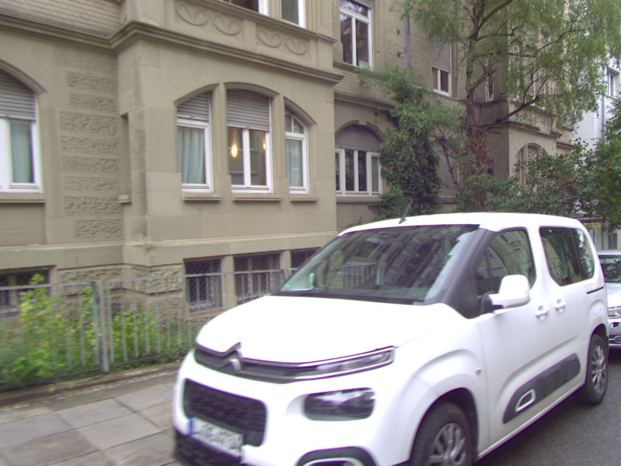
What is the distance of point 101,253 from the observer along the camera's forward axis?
8518 mm

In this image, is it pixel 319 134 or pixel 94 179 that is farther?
pixel 319 134

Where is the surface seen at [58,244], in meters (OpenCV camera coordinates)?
(-3.97, 0.18, 8.14)

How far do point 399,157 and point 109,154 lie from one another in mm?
8003

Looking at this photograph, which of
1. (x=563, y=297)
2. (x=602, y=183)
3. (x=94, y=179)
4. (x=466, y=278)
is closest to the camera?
(x=466, y=278)

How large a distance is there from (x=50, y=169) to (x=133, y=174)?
1.19 m

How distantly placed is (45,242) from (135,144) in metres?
2.04

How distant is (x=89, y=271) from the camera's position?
8373 mm

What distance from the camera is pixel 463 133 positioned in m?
12.9

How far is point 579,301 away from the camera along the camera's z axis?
4.03 meters

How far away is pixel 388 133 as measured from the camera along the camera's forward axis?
41.1ft

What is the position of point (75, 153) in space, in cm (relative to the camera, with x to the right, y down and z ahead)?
(-378, -124, 829)

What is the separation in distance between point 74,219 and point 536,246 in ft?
23.8

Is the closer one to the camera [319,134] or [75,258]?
[75,258]

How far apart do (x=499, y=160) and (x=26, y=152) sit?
13.9 meters

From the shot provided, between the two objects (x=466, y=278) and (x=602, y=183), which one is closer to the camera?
(x=466, y=278)

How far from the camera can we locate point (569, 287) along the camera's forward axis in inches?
155

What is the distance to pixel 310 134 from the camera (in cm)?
1043

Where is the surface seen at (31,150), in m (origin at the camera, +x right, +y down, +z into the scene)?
(-4.41, -1.25, 8.21)

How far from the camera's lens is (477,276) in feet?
9.95

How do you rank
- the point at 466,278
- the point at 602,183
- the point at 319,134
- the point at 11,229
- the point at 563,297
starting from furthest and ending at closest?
1. the point at 602,183
2. the point at 319,134
3. the point at 11,229
4. the point at 563,297
5. the point at 466,278

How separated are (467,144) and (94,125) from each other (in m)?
9.56

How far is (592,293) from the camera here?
431 cm
